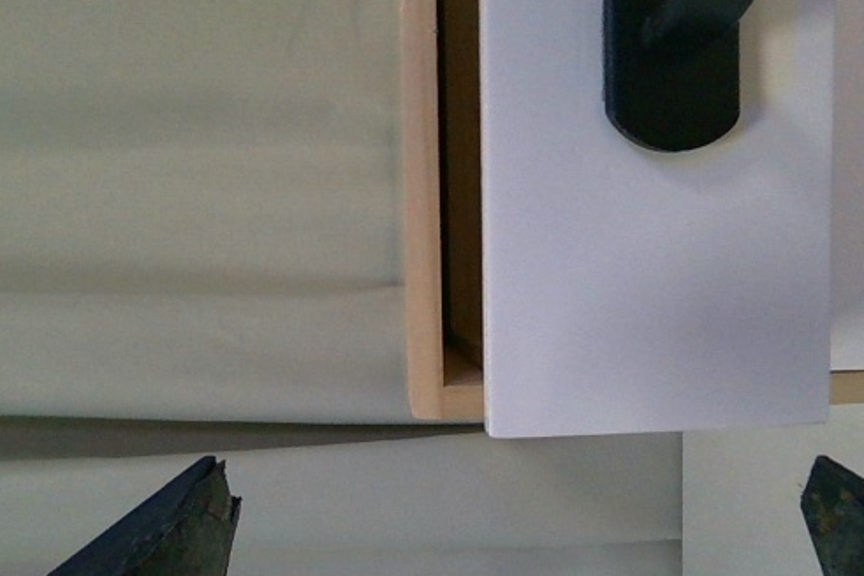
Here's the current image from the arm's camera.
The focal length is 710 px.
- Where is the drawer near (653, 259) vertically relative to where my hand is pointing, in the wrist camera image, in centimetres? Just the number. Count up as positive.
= +0.7
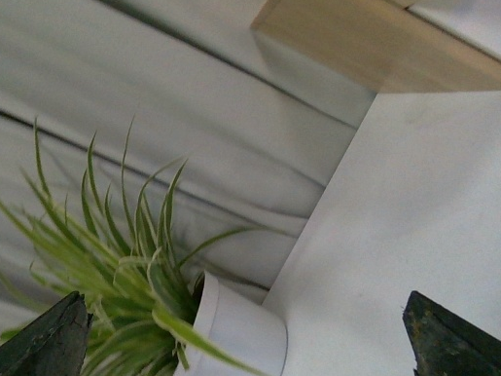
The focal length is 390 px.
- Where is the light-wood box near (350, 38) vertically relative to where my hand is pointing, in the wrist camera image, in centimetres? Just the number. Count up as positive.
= +3.9
